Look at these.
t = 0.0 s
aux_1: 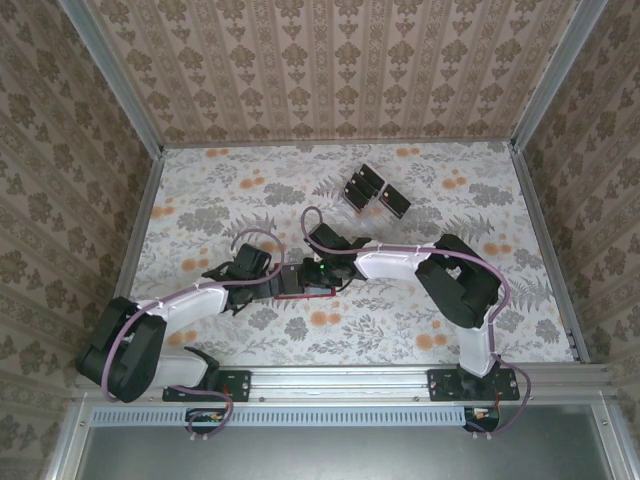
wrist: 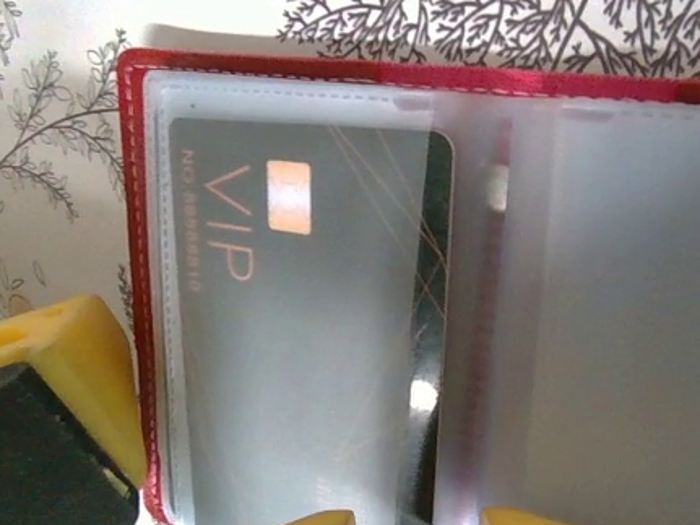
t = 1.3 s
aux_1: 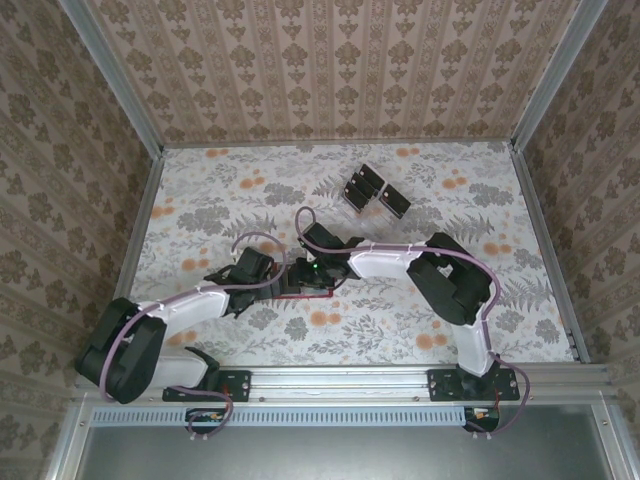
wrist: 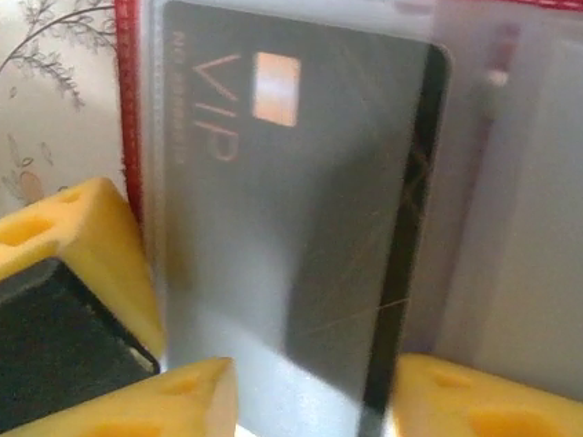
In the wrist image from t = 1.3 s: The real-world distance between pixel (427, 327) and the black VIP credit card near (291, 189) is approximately 3.1cm.
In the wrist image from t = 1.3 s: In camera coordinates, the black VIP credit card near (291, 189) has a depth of 9.0cm.
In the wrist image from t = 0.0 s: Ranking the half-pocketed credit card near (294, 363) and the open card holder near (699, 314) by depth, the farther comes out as the half-pocketed credit card.
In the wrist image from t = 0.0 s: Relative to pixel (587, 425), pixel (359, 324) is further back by 2.0cm.
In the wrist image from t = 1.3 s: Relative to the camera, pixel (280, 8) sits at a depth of 8.1cm.
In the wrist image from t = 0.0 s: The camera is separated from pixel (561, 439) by 8.9cm.
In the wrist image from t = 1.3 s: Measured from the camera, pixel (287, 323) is 10.1cm away.
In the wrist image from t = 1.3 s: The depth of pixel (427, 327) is 8.7cm.
